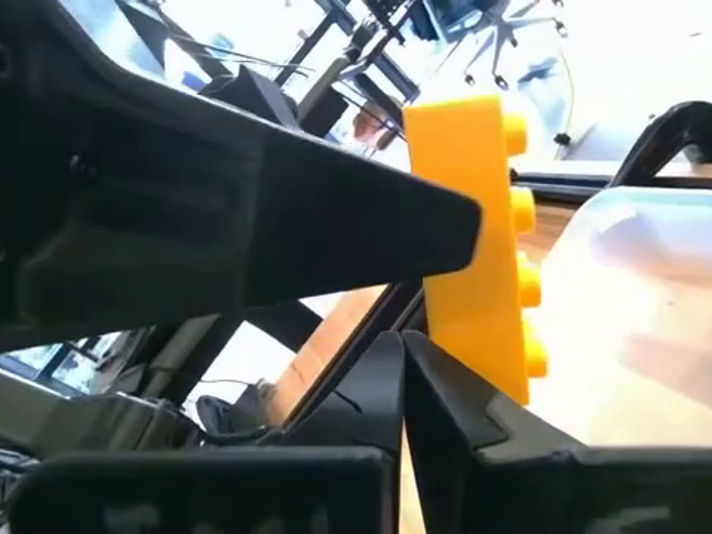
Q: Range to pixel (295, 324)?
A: ~30.1 inches
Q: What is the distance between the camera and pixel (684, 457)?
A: ~1.4 inches
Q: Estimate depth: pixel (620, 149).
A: ~69.3 inches
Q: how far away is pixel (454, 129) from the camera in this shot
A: ~3.7 inches
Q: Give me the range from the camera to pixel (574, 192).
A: ~13.9 inches
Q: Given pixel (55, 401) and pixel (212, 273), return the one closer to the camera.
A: Pixel (212, 273)
